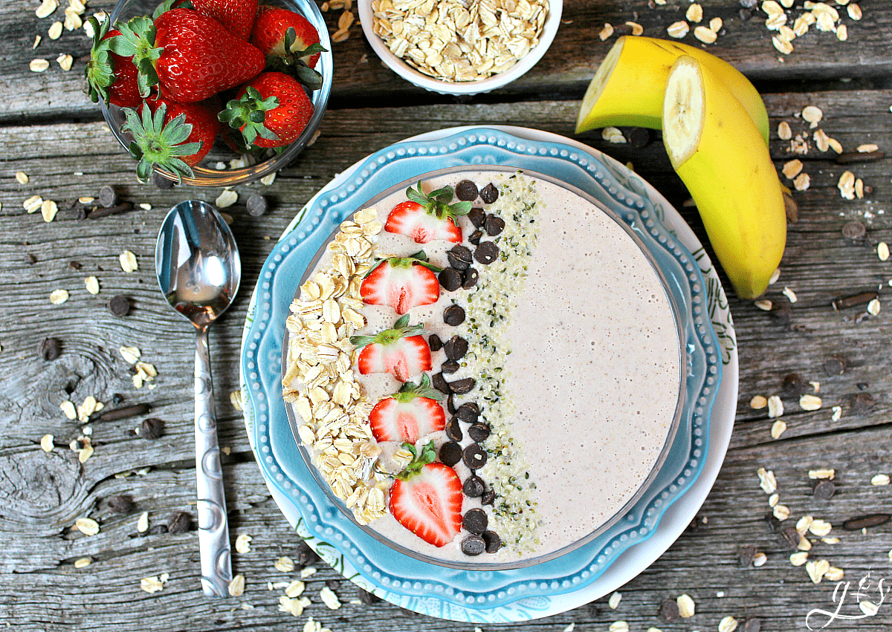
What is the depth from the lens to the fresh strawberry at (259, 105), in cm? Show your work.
Edge pixels: (299, 84), (244, 143)
Real size parallel to the image plane: about 3.2 cm
Size in pixels = sqrt((299 - 244)^2 + (143 - 84)^2) = 81 px
Focal length: about 1400 px
Depth = focal length * real size / size in pixels = 1400 * 3.2 / 81 = 55.3 cm
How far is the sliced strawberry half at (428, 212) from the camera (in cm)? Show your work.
Edge pixels: (390, 212), (468, 211)
Real size parallel to the image plane: about 3.1 cm
Size in pixels = sqrt((468 - 390)^2 + (212 - 211)^2) = 78 px
Depth = focal length * real size / size in pixels = 1400 * 3.1 / 78 = 55.6 cm
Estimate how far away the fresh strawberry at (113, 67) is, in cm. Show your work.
Edge pixels: (107, 15), (120, 106)
Real size parallel to the image plane: about 3.6 cm
Size in pixels = sqrt((120 - 107)^2 + (106 - 15)^2) = 92 px
Depth = focal length * real size / size in pixels = 1400 * 3.6 / 92 = 54.8 cm
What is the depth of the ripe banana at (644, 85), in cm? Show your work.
Edge pixels: (579, 111), (768, 121)
Real size parallel to the image plane: about 7.7 cm
Size in pixels = sqrt((768 - 579)^2 + (121 - 111)^2) = 189 px
Depth = focal length * real size / size in pixels = 1400 * 7.7 / 189 = 57.0 cm
